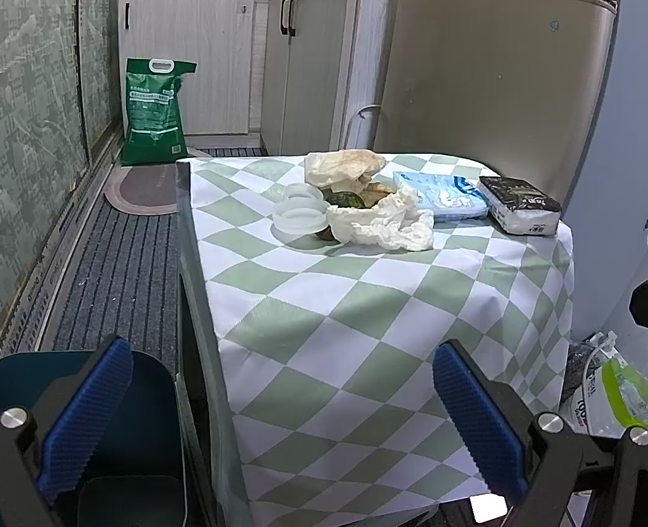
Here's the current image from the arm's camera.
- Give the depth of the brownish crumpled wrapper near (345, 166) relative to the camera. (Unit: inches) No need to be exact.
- 11 in.
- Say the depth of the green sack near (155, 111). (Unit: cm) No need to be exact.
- 122 cm.
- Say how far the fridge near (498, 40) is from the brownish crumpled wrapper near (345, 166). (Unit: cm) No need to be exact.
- 25 cm.
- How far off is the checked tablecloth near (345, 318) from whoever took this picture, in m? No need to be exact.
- 0.18 m.
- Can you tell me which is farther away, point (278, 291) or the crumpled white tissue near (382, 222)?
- The crumpled white tissue near (382, 222).
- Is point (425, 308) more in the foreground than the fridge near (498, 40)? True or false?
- True.
